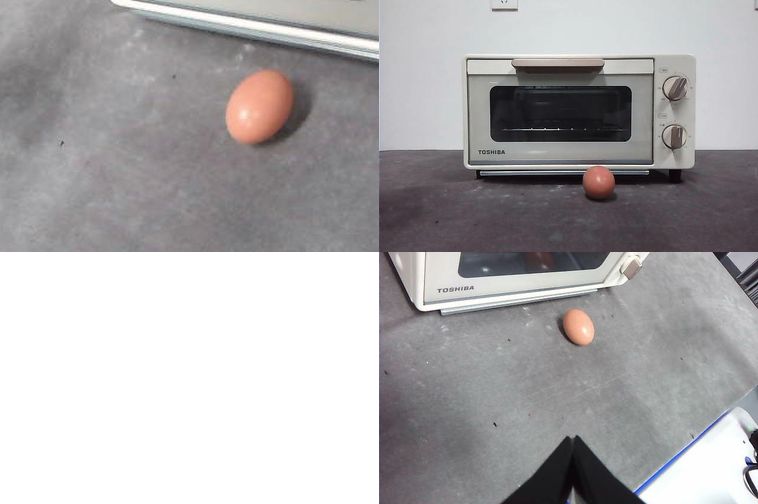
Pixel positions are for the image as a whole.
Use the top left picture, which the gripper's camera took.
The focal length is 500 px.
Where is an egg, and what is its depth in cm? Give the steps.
Position in the image: (260, 108)
Edge pixels: (230, 135), (288, 77)
Span in pixels = √((288 − 230)² + (135 − 77)²) = 82 px
Actual span ≈ 5.8 cm
Depth = focal length × actual span / span in pixels = 500 × 5.8 / 82 = 35.4 cm
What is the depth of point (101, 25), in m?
0.53
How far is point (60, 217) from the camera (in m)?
0.42
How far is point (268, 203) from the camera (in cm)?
34.7
